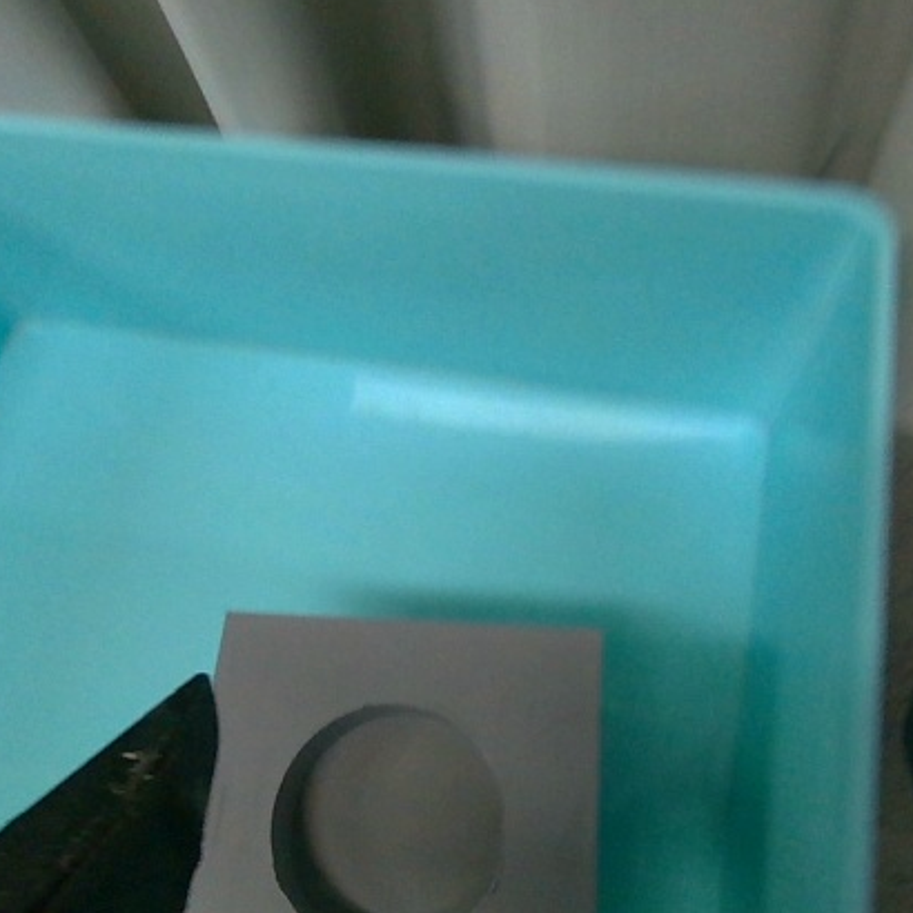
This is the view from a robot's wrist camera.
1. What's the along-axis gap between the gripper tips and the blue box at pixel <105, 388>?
9.5 in or so.
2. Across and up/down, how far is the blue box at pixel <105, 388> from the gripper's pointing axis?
Go 5.9 in to the left and 2.5 in down.
